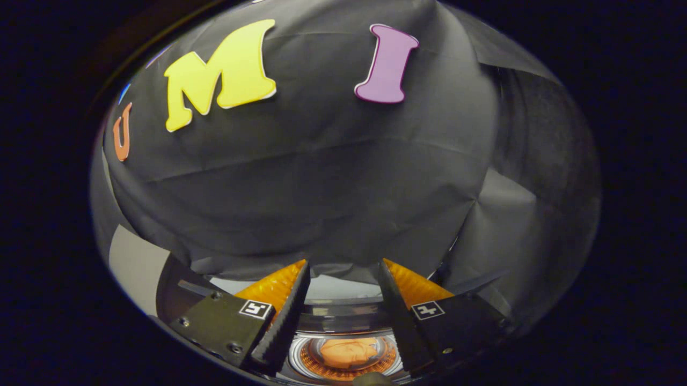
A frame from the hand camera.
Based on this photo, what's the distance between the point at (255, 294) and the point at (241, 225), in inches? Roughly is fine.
The vector from the point at (255, 294) to the point at (241, 225) has a length of 17 inches.
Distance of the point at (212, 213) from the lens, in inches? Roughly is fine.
The point at (212, 213) lies at roughly 16 inches from the camera.
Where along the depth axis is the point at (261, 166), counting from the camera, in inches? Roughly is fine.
The distance between the lens and the point at (261, 166) is 15 inches.
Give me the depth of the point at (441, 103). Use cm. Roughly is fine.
In this image, the depth of the point at (441, 103) is roughly 30 centimetres.
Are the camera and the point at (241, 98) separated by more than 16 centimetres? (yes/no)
yes
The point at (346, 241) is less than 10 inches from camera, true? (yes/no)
no
